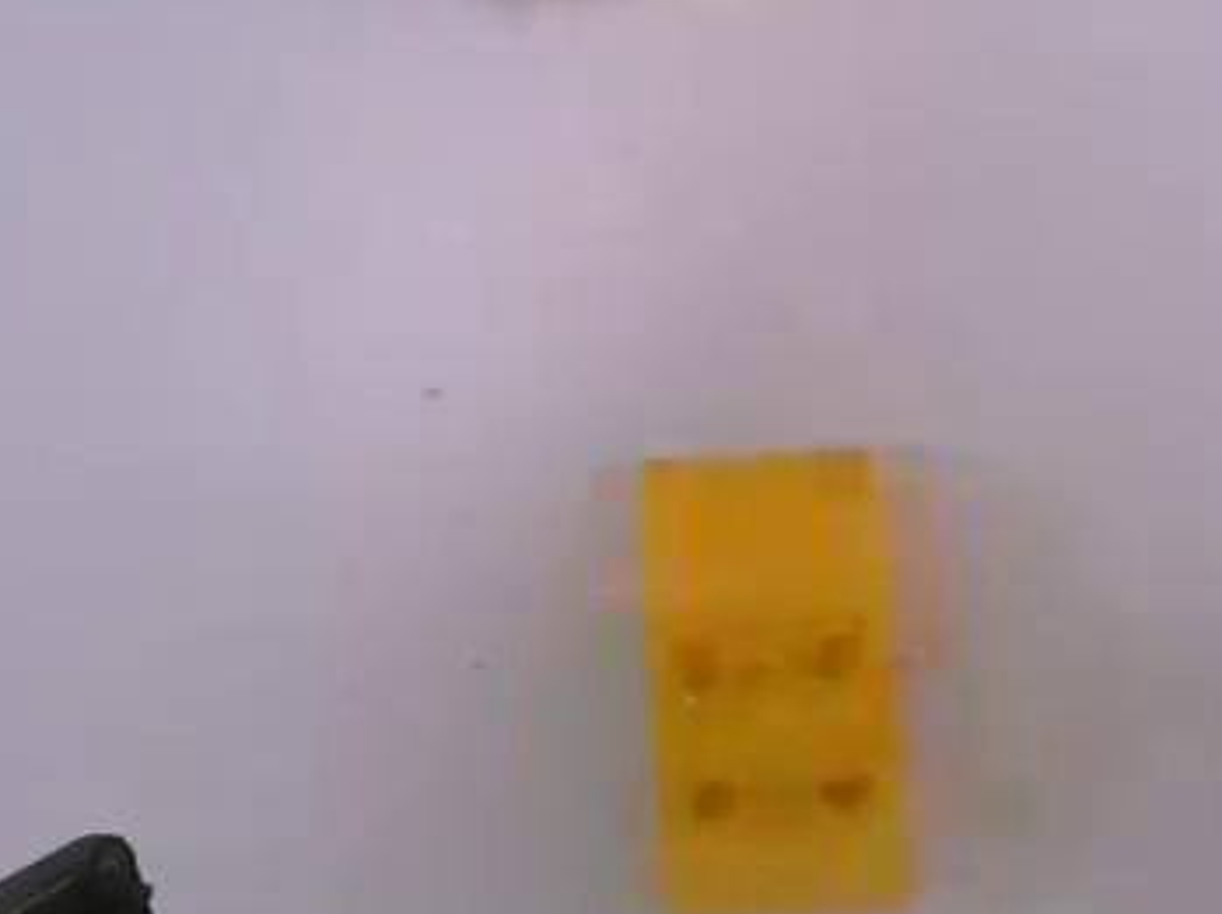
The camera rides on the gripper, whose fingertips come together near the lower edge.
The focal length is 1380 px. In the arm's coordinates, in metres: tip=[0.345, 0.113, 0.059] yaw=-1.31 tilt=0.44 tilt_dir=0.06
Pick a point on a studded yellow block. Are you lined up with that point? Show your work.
Studded yellow block: at (768, 597)
Where the gripper would land: (774, 681)
Error right in the image ≈ -0.001 m
Error up in the image ≈ 0.009 m
Image right, in the arm's axes = (cos(yaw), sin(yaw)) = (cos(-1.31), sin(-1.31)) = (0.258, -0.966)
Image up, in the arm's axes = (-sin(yaw), cos(yaw)) = (0.966, 0.258)
Move = error right × image right + error up × image up = -0.001 × (0.258, -0.966) + 0.009 × (0.966, 0.258) = (0.008, 0.003) m
New position = tip + move = (0.345, 0.113) + (0.008, 0.003) = (0.353, 0.116) m
Distance to move = √(0.008² + 0.003²) = 0.009 m
Lined up (within 0.02 m)? 0.009 < 0.02, so yes
